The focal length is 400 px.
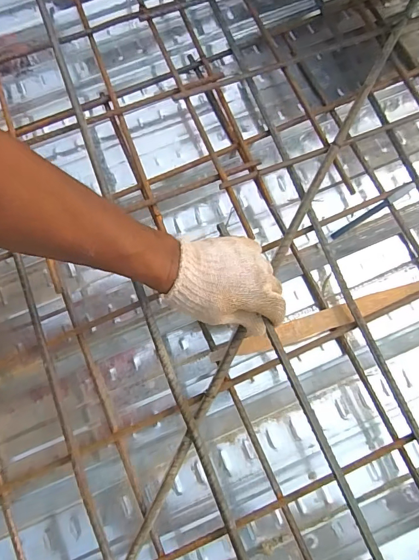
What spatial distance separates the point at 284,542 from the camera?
51.4cm

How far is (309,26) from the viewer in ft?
2.252

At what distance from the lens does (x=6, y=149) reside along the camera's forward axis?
0.950 ft

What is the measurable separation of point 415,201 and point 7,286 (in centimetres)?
64.2

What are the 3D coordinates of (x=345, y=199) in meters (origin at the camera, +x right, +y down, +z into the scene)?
(0.213, -0.125, 0.627)

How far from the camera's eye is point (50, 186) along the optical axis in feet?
1.029

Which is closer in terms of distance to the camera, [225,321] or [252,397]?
[225,321]

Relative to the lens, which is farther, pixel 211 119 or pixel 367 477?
pixel 211 119

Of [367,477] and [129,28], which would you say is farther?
[129,28]

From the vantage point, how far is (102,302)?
1.949 ft

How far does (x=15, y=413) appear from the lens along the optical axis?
51.3 cm

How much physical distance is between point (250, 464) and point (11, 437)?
12.13 inches

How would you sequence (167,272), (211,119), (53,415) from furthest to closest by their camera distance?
(211,119)
(53,415)
(167,272)

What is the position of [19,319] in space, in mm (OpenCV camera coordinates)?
(-279, 59, 591)

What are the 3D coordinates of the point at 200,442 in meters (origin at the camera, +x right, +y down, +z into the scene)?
(-0.010, 0.184, 0.455)

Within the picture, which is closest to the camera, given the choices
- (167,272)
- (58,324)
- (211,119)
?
(167,272)

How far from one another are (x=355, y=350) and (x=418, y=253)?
0.161 meters

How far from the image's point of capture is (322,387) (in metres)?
0.555

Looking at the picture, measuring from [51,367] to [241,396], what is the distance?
238 mm

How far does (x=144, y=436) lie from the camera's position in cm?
49.6

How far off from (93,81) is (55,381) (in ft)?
1.603

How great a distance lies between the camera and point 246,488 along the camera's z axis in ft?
1.861

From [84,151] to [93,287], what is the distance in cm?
21.2
